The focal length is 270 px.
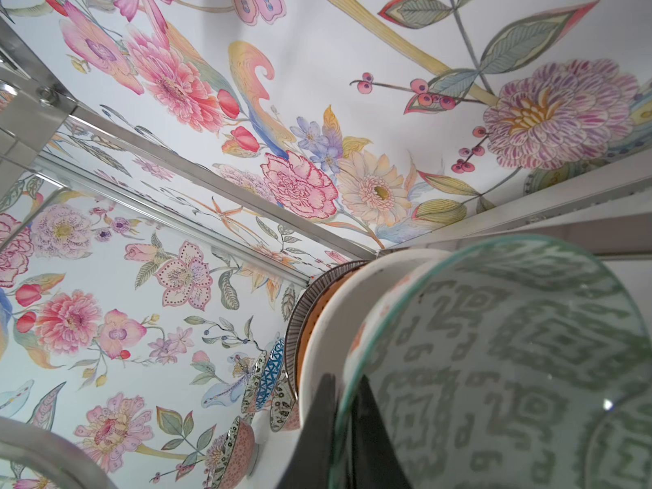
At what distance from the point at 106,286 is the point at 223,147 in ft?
1.785

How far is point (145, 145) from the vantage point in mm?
217

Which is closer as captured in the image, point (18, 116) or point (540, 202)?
point (18, 116)

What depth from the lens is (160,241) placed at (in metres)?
0.765

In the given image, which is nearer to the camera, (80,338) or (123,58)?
(123,58)

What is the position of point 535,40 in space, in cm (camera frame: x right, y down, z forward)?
(13.0, -11.8, 15.6)

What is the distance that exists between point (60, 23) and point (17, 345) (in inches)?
25.98

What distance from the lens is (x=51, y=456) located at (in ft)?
0.623

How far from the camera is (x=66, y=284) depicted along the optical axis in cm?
68.2

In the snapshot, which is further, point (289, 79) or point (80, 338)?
point (80, 338)

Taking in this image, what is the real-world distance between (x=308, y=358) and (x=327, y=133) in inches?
9.48

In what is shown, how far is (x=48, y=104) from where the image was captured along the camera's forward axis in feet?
0.631

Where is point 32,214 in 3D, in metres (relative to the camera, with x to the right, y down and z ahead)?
(-0.691, -0.067, 0.682)

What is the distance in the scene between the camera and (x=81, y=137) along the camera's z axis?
552 millimetres

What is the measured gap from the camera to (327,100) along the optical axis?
0.849 ft

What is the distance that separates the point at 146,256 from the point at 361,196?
0.648 meters

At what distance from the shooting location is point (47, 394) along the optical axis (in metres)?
0.641
